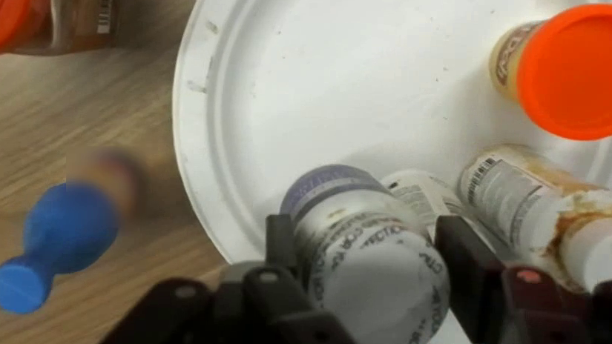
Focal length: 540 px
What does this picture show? A dark gripper is at a white container with printed text, above a round white plate holding other containers.
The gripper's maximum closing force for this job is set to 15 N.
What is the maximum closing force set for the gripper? 15 N
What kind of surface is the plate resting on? It is resting on a brown wood-grain surface.
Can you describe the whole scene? A round white plate sits on a wood-grain surface with several containers on it, including one with an orange lid. A dark gripper reaches in from the bottom edge around a white container with printing on it. To the left of the plate are a blue-topped object and part of a container with an orange-red top.
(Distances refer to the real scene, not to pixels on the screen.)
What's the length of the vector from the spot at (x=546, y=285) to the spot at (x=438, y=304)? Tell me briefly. Best guess: 0.030 m.
